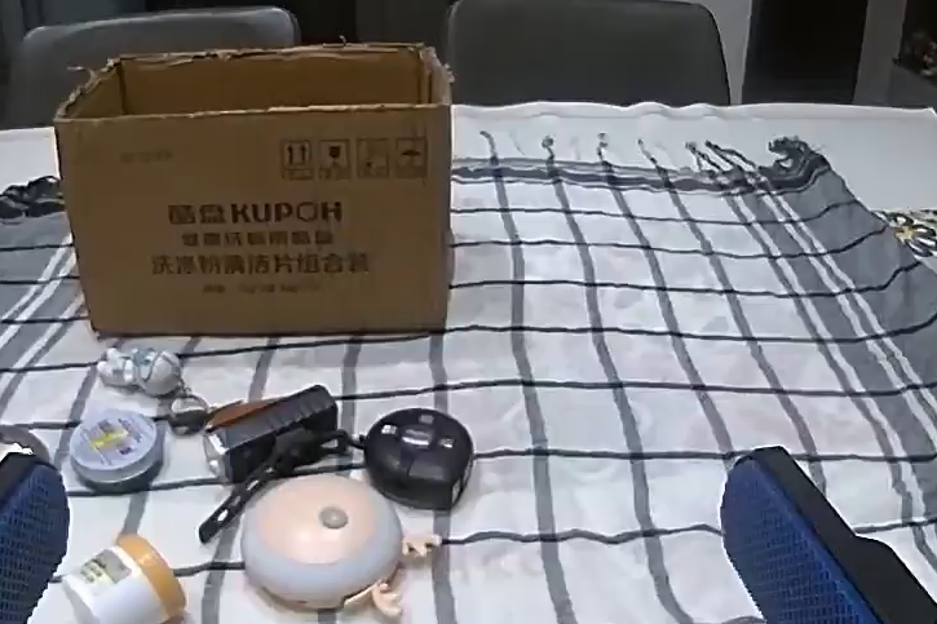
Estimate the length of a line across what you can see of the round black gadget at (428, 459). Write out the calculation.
True span ≈ 5.6 cm
Endpoints: (361, 443), (470, 470)
Apparent span = √((470 - 361)² + (470 - 443)²) = 112 px
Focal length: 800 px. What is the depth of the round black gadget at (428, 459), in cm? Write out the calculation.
Depth = focal length · true span / apparent span = 800 · 5.6 / 112 = 40.0 cm
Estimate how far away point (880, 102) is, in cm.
268.5
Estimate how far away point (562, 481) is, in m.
0.383
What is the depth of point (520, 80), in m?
0.935
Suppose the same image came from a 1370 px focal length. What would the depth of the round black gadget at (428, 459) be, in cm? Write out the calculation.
Depth = focal length · true span / apparent span = 1370 · 5.6 / 112 = 68.5 cm
